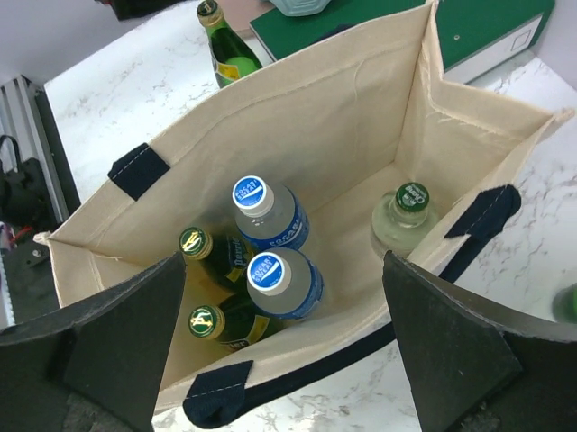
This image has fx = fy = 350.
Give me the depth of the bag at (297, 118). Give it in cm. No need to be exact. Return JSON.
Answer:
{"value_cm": 30}
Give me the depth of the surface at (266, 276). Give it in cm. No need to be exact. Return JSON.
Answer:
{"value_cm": 26}
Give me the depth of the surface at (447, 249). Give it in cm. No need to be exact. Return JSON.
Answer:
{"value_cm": 20}
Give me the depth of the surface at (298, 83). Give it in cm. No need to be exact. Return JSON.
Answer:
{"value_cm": 27}
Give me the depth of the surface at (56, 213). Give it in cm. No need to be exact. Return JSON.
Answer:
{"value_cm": 57}
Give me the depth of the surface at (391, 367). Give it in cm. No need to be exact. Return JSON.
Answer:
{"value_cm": 41}
